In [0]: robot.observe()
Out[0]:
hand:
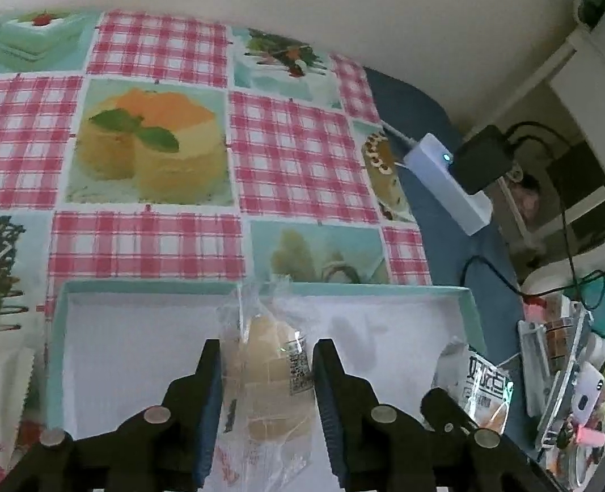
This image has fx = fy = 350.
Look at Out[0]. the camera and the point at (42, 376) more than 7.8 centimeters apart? Yes.
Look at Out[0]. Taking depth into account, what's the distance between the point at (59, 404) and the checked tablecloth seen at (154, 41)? 28.5 centimeters.
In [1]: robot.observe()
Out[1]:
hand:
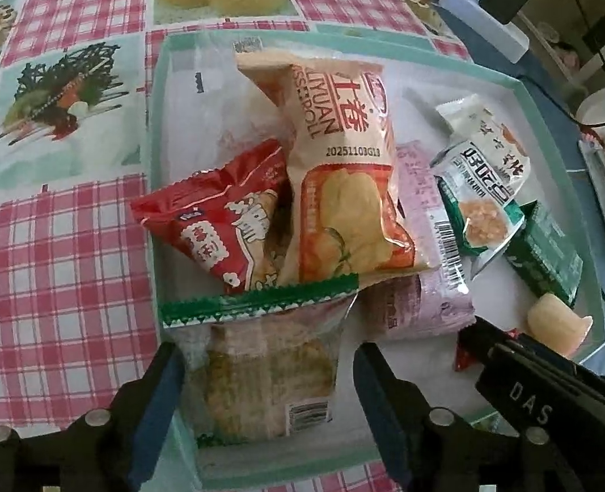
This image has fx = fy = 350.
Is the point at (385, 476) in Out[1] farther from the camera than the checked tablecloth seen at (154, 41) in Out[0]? No.
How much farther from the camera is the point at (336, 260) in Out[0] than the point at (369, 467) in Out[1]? 10.3 centimeters.
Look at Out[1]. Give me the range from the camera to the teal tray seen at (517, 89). 24.3 centimeters.
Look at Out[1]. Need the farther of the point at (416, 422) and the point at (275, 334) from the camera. The point at (275, 334).
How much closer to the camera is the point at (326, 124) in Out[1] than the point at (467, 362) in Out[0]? 6.6 centimeters.
